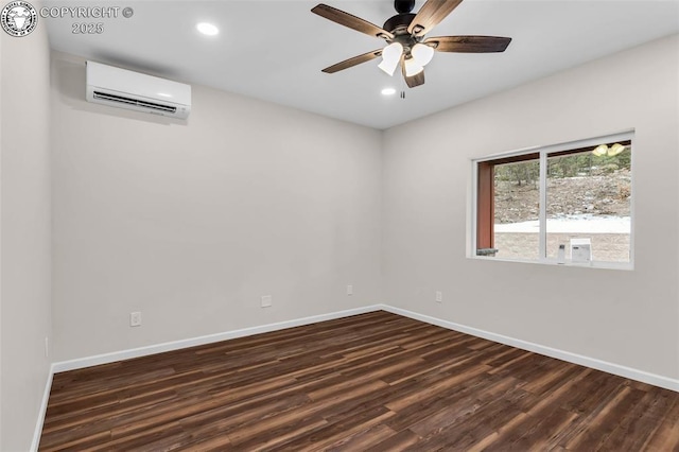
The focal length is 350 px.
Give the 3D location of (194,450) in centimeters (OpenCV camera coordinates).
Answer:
(-79, 122, 189)

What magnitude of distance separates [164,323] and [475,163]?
12.4ft

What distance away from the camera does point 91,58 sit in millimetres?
3049

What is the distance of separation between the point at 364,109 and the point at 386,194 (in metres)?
1.32

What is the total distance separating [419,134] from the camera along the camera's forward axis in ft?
15.3

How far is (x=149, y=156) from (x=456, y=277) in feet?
11.7

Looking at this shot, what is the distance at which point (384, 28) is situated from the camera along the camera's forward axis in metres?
2.28

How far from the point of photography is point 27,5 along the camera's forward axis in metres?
1.81

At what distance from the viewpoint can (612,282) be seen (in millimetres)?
2947

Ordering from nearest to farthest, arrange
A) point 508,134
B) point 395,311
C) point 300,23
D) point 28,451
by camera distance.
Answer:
point 28,451
point 300,23
point 508,134
point 395,311

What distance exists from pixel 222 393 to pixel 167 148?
231 centimetres

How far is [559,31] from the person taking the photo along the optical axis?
2.60 meters

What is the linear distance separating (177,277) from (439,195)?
314 cm

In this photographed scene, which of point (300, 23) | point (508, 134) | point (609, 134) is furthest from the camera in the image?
point (508, 134)

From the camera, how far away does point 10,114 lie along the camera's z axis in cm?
141

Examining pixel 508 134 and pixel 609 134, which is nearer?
pixel 609 134

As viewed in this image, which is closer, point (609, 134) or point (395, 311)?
point (609, 134)

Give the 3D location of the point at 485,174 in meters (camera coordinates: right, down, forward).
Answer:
(1.73, -0.61, 4.13)

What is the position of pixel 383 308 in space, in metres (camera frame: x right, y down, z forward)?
(0.65, 1.22, 5.17)

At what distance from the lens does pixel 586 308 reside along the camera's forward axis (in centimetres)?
310

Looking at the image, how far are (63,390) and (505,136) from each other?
4.53 metres

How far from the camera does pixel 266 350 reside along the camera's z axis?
136 inches
